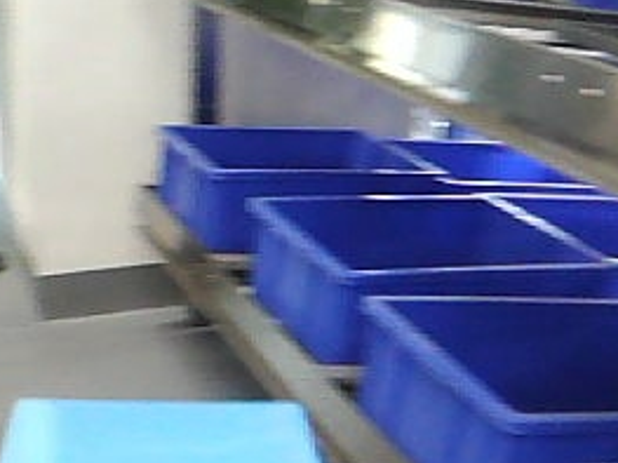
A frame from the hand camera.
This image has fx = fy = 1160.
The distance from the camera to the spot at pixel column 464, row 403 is 1.26 m.
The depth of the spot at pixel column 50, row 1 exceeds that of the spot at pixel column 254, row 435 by 2.38 m.
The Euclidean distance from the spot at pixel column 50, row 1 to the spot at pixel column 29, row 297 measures 0.79 m.
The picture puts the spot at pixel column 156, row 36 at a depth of 2.61 m.
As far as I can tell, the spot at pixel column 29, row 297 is 2.89 m from the camera.
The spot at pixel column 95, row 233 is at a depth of 2.71 m.
